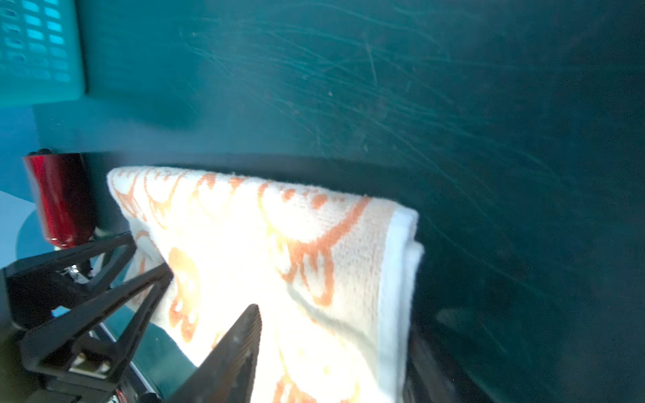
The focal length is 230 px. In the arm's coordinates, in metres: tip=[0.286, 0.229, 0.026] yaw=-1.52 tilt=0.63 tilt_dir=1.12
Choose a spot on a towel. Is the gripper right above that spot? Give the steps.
Towel: pixel (312, 252)
Where the gripper would land: (321, 315)
Offset right in the image ≈ -0.003 m
Offset up in the image ≈ 0.027 m
Image right, in the arm's axes = (cos(yaw), sin(yaw)) = (cos(-1.52), sin(-1.52)) = (0.051, -0.999)
Image up, in the arm's axes = (-sin(yaw), cos(yaw)) = (0.999, 0.051)
Move = offset right × image right + offset up × image up = -0.003 × (0.051, -0.999) + 0.027 × (0.999, 0.051) = (0.027, 0.004) m
Goal = tip + move = (0.286, 0.229) + (0.027, 0.004) = (0.313, 0.233) m
Length of the move = √(0.027² + 0.004²) = 0.027 m
Lined up (within 0.02 m)? 0.027 ≥ 0.02, so no
